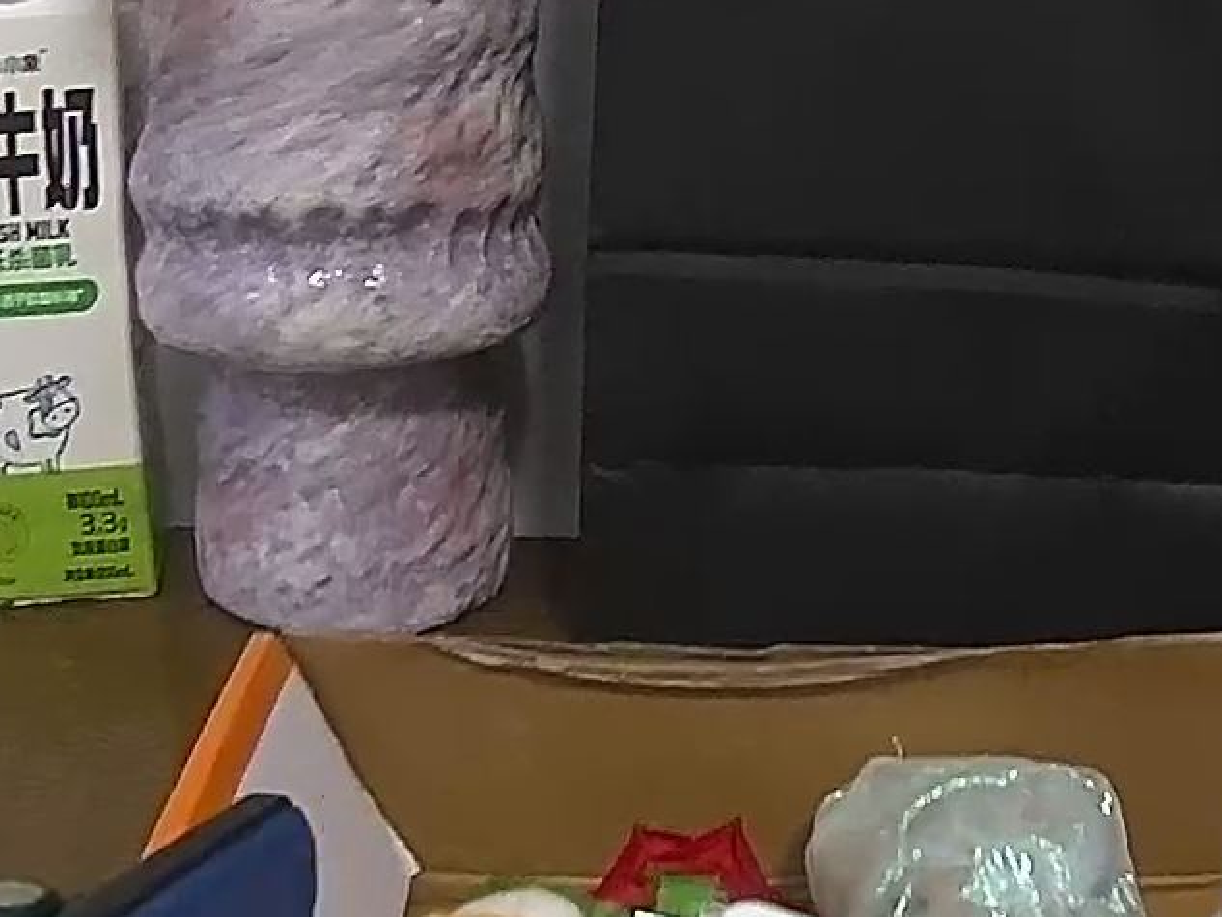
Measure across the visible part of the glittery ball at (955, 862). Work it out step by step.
Real size ≈ 6.3 cm
Endpoints: (812, 891), (1126, 828)
Size in pixels = √((1126 − 812)² + (891 − 828)²) = 320 px
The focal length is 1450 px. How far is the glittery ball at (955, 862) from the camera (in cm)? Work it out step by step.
Distance = focal length × real size / size in pixels = 1450 × 6.3 / 320 = 28.5 cm
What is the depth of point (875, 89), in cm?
40.3
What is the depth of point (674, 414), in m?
0.428
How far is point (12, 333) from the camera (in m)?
0.421
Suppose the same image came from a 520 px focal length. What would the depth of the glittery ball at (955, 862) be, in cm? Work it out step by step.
Distance = focal length × real size / size in pixels = 520 × 6.3 / 320 = 10.2 cm
